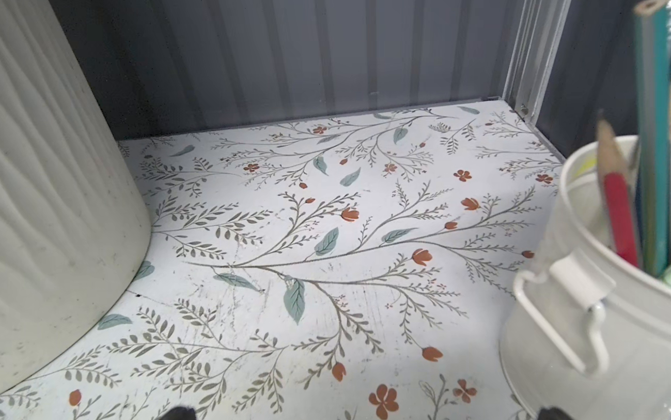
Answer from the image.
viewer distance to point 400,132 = 15 inches
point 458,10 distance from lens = 16 inches
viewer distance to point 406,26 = 16 inches
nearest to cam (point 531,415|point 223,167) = Point 531,415
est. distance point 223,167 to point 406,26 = 10 inches
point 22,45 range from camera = 8 inches
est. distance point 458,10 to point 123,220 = 16 inches
